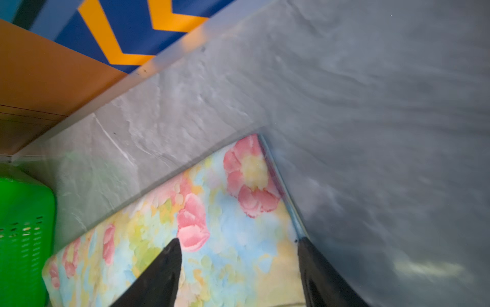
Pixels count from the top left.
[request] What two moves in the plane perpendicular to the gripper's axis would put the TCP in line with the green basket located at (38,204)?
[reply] 29.4 cm to the left, then 9.5 cm down
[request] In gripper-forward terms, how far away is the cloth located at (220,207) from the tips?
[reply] 2.8 cm
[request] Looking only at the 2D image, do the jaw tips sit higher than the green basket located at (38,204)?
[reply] no
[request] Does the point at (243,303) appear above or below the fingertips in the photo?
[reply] below
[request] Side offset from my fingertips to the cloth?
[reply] 1.2 cm to the left
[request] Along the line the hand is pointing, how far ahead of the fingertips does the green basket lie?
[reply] 13.3 cm
